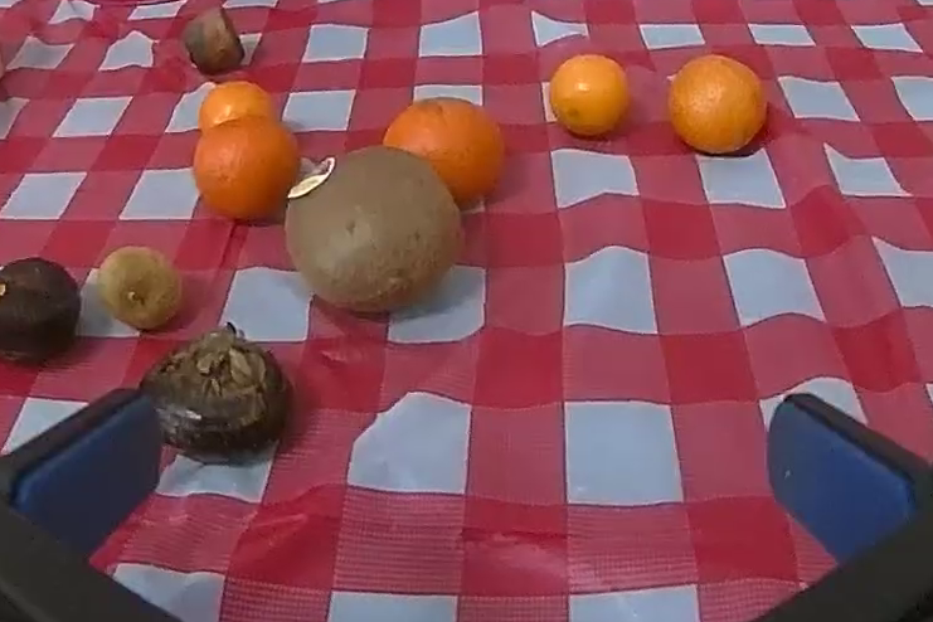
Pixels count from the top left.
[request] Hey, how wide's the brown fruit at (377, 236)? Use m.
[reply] approximately 0.052 metres
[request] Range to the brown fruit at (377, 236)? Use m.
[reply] approximately 0.275 metres
